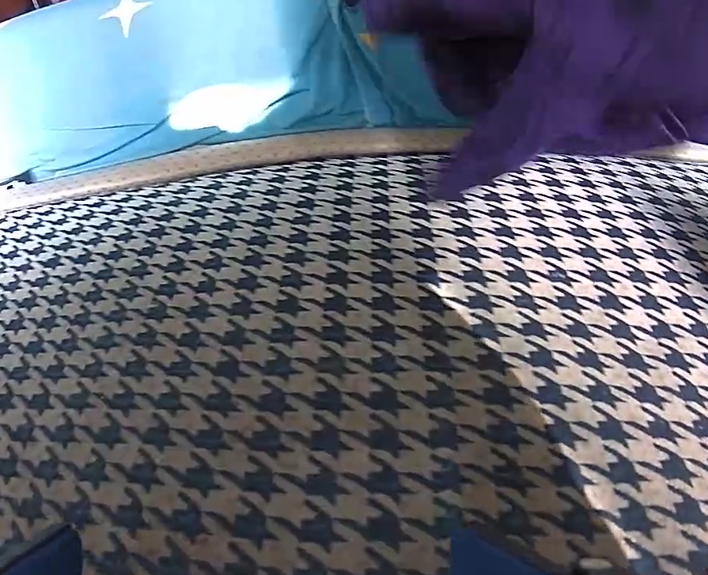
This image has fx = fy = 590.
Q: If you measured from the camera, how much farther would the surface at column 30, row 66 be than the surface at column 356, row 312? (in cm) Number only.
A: 17.0
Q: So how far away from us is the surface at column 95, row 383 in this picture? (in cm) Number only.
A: 27.1
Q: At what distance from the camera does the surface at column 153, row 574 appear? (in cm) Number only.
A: 18.2
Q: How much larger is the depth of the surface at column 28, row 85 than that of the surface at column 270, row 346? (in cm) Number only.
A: 18.9
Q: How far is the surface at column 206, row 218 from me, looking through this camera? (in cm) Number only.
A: 39.4
